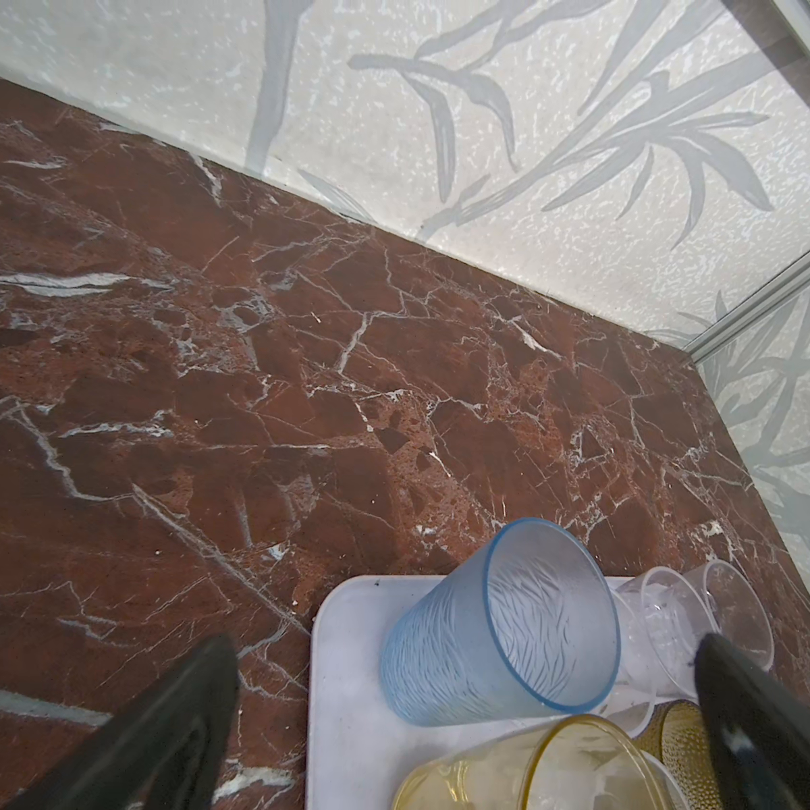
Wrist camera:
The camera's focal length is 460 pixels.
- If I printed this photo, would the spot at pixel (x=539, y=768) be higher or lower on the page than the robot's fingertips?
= lower
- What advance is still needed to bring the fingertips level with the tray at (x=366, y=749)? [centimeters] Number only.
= 9.4
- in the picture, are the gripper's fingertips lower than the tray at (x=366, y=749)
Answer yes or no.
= no
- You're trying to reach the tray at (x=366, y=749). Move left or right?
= left
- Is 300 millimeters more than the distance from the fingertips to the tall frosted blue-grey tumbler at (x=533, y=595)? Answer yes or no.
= yes
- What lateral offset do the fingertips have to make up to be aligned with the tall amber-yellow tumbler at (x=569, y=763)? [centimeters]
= right 4.6
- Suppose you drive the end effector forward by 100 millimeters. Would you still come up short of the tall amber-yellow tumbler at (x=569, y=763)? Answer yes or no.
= no
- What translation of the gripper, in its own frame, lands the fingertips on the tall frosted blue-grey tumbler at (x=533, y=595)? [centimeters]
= right 4.0 / down 12.8 / forward 13.1
